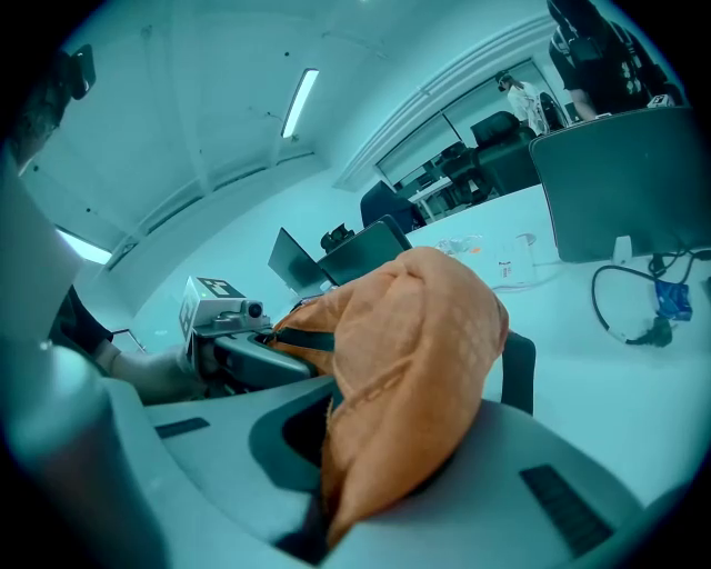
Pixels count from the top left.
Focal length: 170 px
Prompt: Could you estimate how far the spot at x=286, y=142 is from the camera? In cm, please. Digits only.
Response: 260.5

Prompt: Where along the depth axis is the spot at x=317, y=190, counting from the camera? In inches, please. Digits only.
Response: 124.8

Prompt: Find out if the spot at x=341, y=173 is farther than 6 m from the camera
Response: No

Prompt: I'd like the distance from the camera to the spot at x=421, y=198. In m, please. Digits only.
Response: 2.690

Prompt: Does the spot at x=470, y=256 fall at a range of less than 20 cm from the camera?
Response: No

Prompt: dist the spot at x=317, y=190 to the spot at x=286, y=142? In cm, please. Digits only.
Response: 121.0

